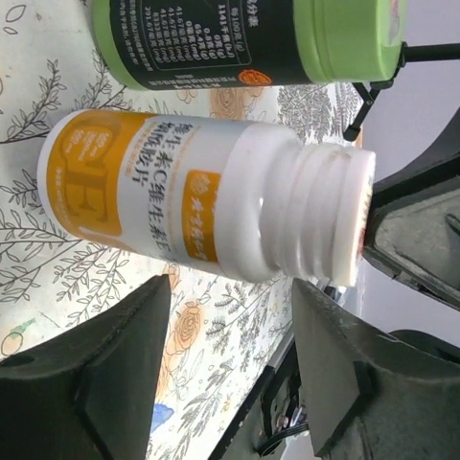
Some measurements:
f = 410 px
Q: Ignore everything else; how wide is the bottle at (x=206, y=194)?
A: Around 4.3 centimetres
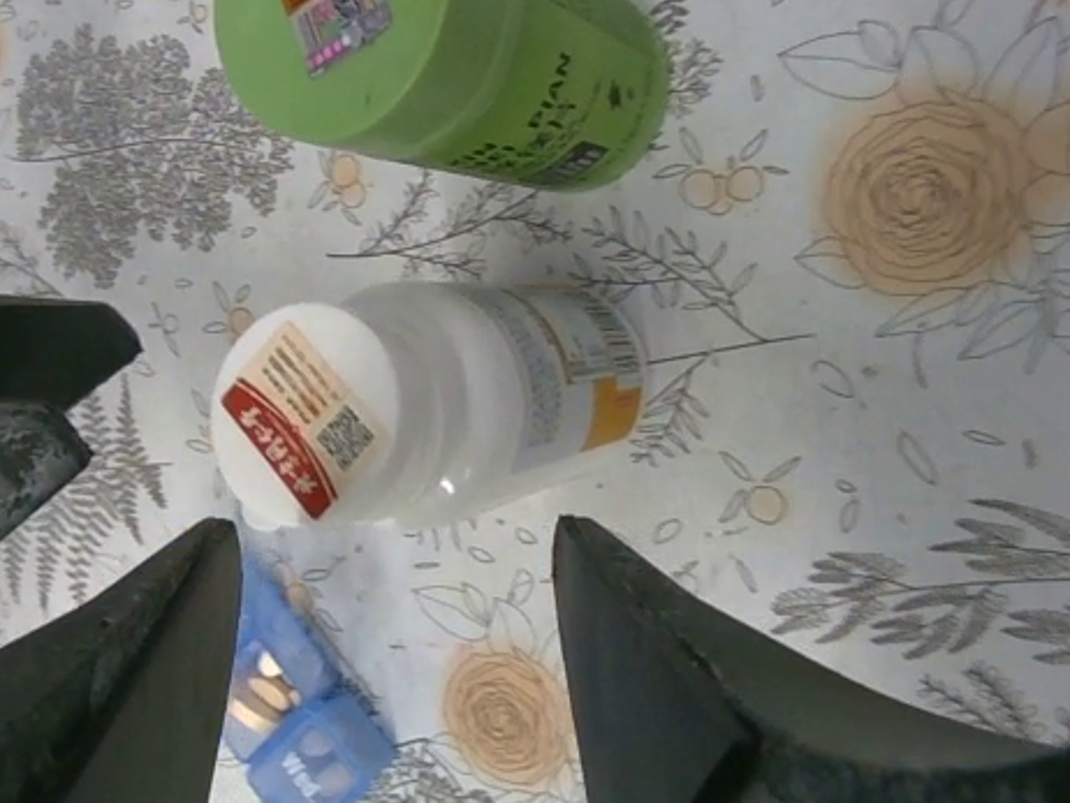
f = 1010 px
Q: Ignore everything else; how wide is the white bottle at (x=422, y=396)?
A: Around 4.6 centimetres
